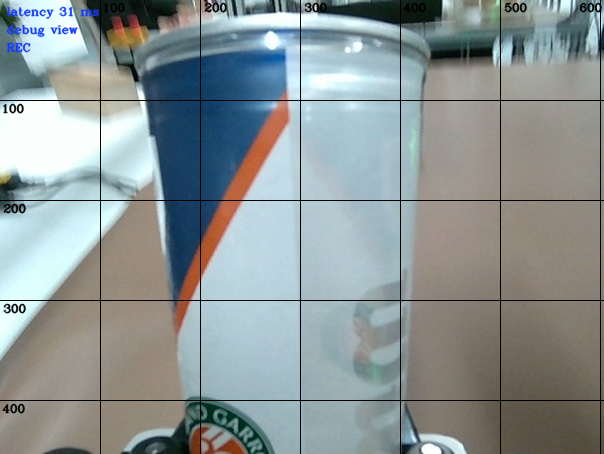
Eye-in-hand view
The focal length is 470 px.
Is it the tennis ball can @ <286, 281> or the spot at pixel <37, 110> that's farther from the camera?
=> The spot at pixel <37, 110>
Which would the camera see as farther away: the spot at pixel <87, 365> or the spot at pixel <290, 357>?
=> The spot at pixel <87, 365>
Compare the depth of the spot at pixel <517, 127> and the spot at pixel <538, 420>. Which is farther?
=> The spot at pixel <517, 127>
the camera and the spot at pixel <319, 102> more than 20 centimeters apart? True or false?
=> False
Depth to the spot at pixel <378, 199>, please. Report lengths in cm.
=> Approximately 9.8 centimeters
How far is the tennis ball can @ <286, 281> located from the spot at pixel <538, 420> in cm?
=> Approximately 33.8 centimeters
